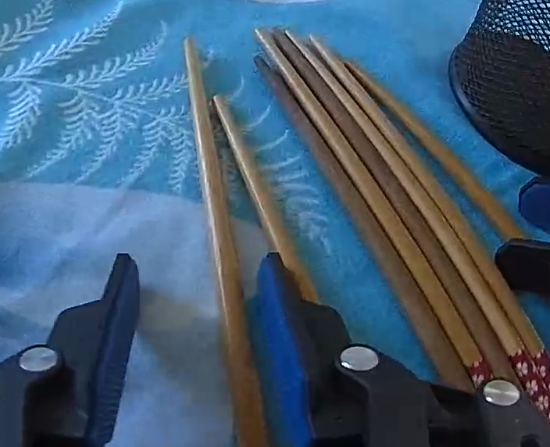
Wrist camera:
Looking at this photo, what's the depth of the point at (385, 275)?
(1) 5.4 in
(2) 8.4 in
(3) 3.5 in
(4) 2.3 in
(1) 5.4 in
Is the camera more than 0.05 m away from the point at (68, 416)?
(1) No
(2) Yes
(2) Yes
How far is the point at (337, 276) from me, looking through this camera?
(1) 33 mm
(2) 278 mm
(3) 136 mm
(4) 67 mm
(3) 136 mm
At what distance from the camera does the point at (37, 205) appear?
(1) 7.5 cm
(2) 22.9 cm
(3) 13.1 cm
(3) 13.1 cm
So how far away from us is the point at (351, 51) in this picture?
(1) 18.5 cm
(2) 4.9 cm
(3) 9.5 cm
(1) 18.5 cm
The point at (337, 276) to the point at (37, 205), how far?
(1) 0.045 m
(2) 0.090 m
(2) 0.090 m
